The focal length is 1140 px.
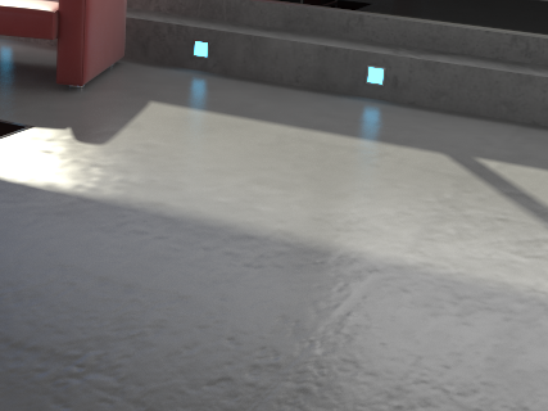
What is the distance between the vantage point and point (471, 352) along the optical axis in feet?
12.9

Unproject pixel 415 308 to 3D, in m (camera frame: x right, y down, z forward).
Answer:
(0.51, 0.37, 4.25)

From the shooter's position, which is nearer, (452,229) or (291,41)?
(452,229)

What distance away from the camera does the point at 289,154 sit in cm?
606

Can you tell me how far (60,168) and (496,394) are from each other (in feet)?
8.60

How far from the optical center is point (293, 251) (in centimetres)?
470

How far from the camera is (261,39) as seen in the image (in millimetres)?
7687

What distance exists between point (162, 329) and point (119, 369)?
33cm

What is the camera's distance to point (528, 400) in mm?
3657

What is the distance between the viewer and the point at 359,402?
11.6 feet

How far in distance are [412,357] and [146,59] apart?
15.4 feet

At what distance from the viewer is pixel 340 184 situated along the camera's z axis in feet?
18.5

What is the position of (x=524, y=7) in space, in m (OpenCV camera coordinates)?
(1.59, -1.27, 7.36)

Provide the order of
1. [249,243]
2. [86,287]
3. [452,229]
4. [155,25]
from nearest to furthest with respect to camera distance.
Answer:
[86,287], [249,243], [452,229], [155,25]

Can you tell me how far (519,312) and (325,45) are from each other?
357 cm

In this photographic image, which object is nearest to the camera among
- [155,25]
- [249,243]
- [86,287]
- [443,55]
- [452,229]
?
[86,287]

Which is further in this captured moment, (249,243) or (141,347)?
(249,243)

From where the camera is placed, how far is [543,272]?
4721 mm

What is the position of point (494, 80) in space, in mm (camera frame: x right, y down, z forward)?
(1358, -779, 7163)

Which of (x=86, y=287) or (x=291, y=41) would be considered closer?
(x=86, y=287)

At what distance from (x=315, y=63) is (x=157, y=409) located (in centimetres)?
453

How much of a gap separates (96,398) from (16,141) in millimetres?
2766

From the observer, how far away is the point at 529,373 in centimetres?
384
